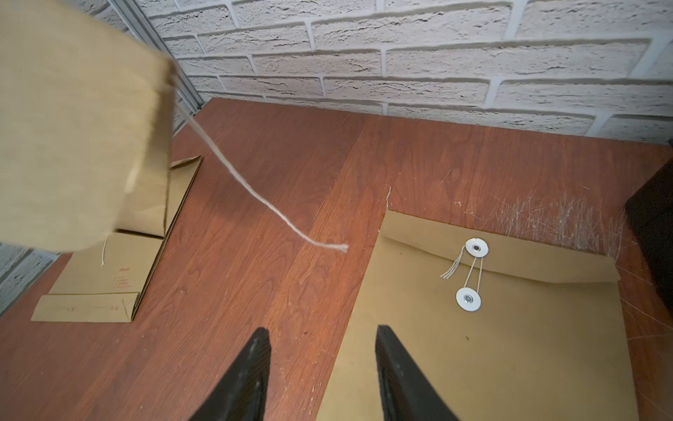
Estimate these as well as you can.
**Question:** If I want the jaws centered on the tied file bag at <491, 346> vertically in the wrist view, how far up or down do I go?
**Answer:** 13.4 cm down.

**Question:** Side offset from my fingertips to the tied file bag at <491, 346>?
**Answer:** 16.6 cm to the right, approximately.

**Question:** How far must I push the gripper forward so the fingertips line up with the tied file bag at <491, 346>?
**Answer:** The tied file bag at <491, 346> is 9.1 cm ahead.

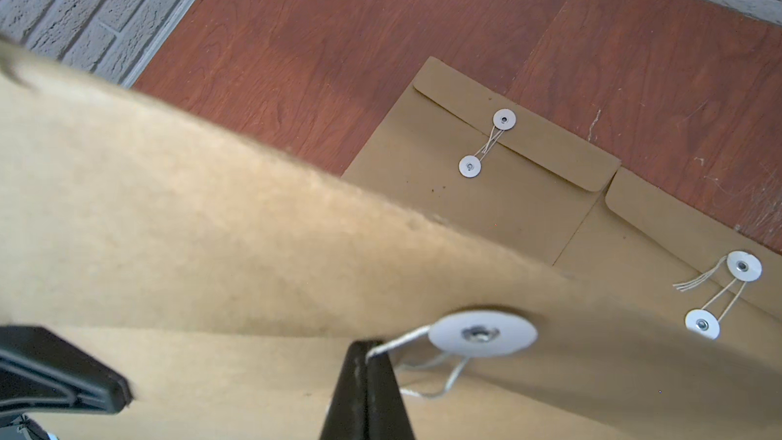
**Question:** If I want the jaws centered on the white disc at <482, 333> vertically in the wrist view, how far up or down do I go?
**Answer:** 1.8 cm up.

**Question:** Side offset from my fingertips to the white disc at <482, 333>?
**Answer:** 2.7 cm to the right, approximately.

